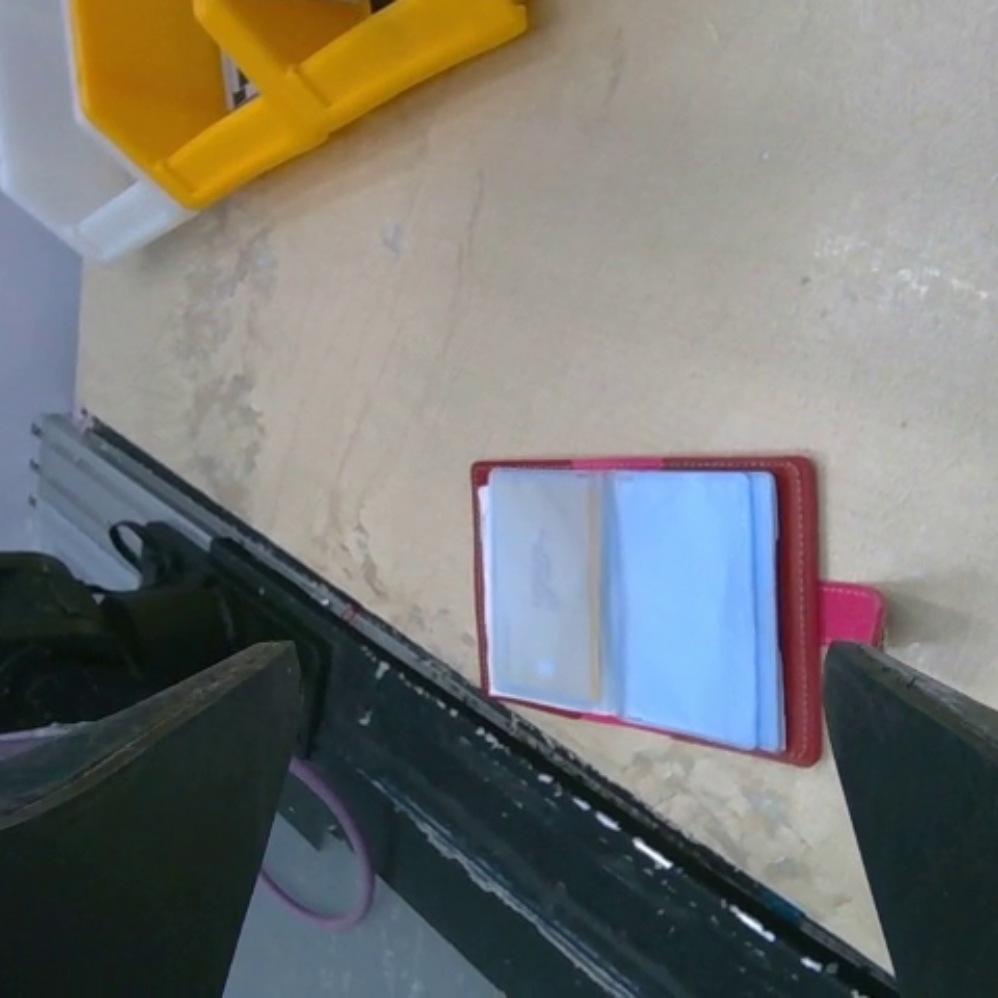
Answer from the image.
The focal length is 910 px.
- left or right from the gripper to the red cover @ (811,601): Right.
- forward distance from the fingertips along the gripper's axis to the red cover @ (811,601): 0.097 metres.
